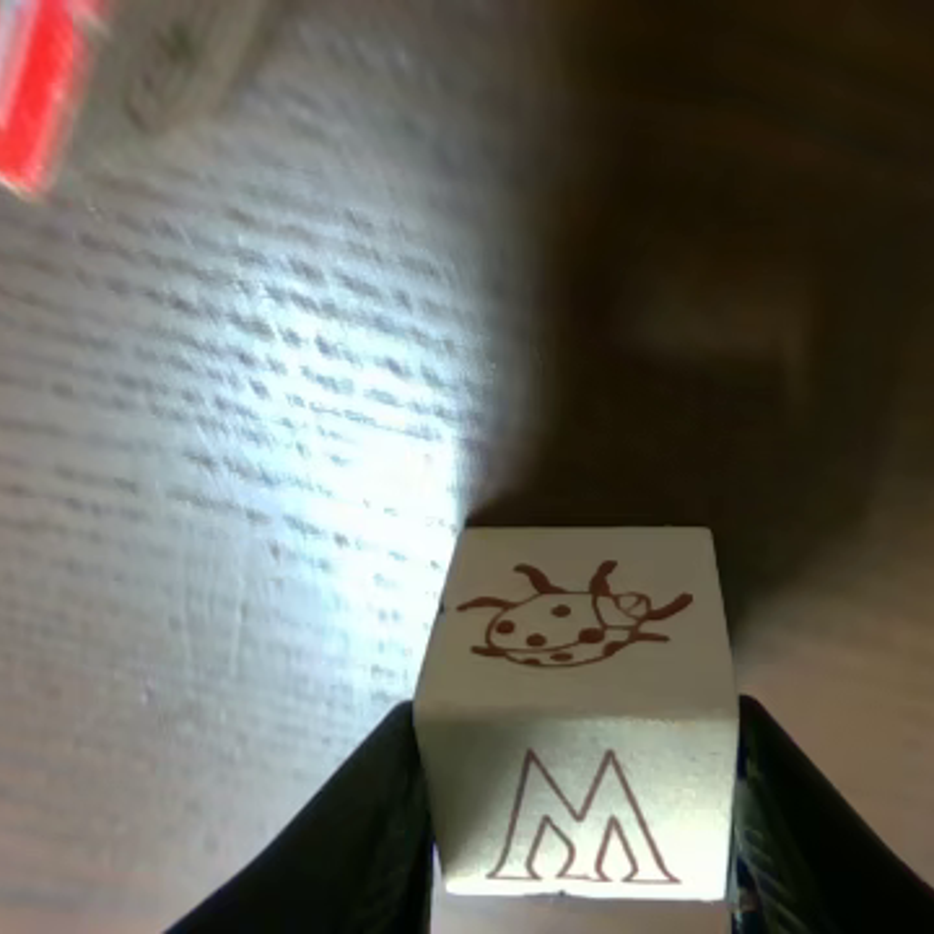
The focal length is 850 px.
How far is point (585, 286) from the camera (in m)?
0.089
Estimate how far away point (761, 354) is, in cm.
9.1
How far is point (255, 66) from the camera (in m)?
0.079
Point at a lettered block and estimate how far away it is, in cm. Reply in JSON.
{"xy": [574, 691], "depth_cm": 8.0}
